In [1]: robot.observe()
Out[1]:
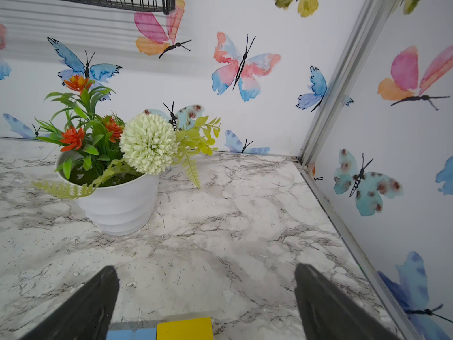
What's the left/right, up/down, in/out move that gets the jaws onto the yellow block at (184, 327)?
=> 0.021 meters to the left; 0.150 meters down; 0.052 meters forward
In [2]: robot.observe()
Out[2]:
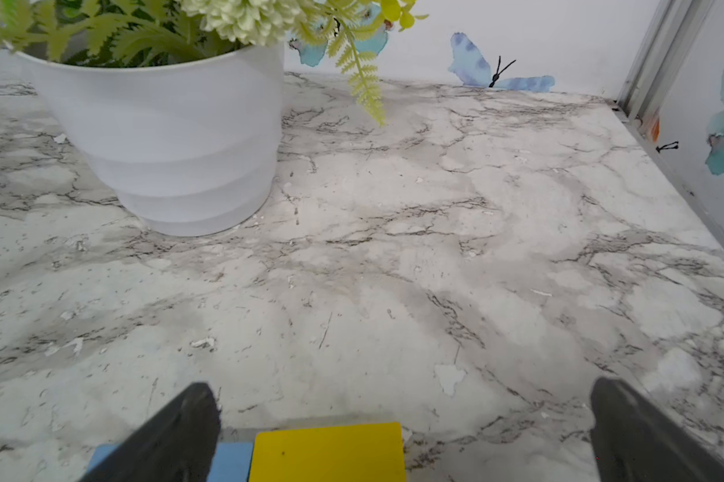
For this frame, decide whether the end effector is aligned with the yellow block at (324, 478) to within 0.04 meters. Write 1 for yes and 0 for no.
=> 0
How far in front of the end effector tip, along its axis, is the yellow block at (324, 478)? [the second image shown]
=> about 0.024 meters
